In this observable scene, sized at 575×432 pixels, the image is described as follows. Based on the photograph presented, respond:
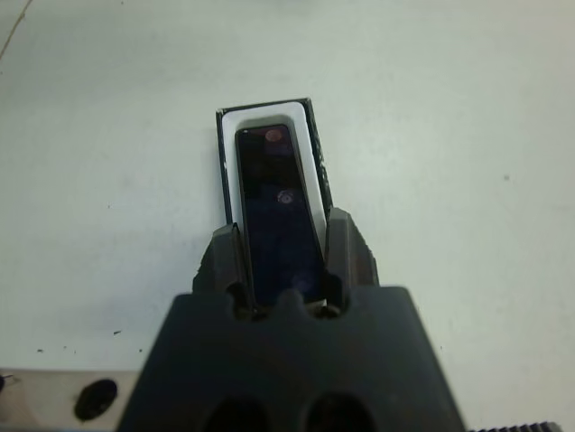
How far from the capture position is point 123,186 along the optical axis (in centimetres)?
14.8

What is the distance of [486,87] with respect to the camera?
0.176m

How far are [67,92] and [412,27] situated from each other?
0.227m

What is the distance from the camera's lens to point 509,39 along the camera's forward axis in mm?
192

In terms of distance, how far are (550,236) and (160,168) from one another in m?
0.224

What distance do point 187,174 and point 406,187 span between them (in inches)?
4.85

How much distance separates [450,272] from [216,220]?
5.02 inches

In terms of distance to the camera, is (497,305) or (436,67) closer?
(497,305)

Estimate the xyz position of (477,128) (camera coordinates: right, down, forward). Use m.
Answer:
(0.118, -0.054, 0.166)

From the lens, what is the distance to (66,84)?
6.54 inches

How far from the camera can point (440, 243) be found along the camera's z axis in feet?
0.466

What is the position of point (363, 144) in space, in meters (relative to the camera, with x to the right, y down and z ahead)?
(0.045, -0.042, 0.158)

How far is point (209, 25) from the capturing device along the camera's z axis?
18.4cm

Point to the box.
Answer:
(310, 135)

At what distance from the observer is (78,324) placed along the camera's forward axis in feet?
0.413

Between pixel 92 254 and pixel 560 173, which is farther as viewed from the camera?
pixel 560 173

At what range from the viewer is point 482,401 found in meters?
0.118

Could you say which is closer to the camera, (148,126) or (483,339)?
(483,339)
